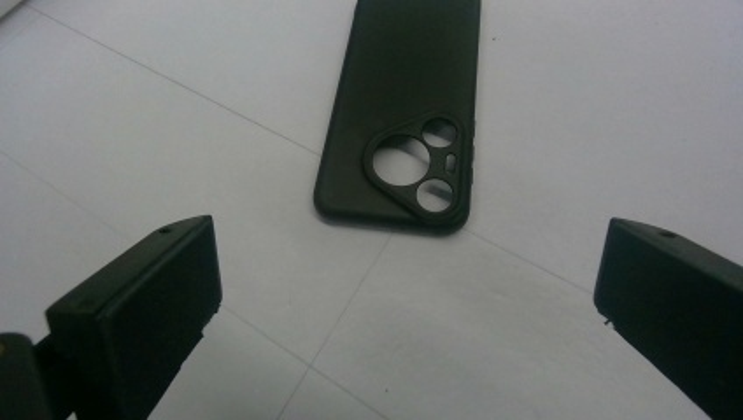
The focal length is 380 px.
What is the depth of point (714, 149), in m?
0.194
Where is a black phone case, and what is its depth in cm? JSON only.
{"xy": [409, 76], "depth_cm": 21.6}
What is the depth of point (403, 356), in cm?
16.9
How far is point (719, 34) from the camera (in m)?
0.221
